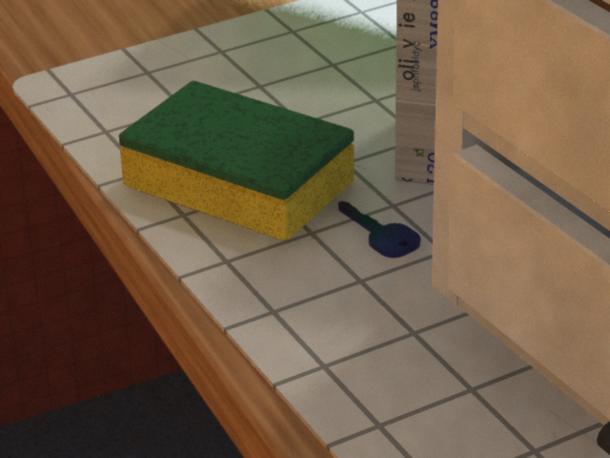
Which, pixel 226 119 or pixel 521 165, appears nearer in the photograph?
pixel 521 165

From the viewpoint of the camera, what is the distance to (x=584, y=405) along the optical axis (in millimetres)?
669

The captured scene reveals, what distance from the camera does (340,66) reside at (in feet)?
2.910

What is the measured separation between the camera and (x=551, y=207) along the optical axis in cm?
63.6

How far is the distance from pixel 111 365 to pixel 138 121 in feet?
4.046

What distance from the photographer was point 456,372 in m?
0.689

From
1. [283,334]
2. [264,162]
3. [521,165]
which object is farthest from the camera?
[264,162]

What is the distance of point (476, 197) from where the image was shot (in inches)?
26.11

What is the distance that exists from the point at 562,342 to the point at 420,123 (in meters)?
0.165

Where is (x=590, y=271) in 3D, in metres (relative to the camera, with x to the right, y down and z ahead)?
(0.096, 0.014, 0.616)

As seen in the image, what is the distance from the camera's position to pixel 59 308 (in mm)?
1932

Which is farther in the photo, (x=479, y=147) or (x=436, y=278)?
(x=436, y=278)

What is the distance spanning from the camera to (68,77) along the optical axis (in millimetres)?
883

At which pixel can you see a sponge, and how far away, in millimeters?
[237,158], 767 millimeters

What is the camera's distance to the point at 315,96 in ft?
2.831

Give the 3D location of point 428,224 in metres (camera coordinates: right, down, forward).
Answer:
(0.052, -0.002, 0.772)

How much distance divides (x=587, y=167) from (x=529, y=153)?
3.1cm

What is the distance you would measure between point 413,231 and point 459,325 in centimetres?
6.4
